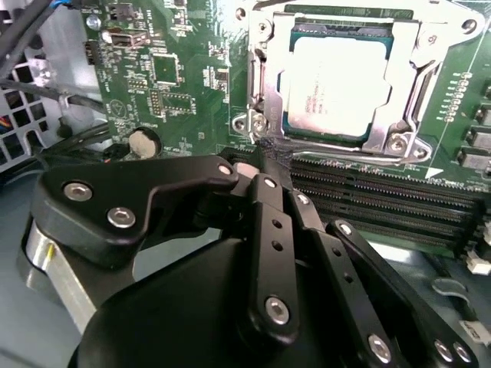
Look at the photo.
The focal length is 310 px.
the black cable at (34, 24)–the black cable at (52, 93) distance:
9.4 centimetres
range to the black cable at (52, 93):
22.2 centimetres
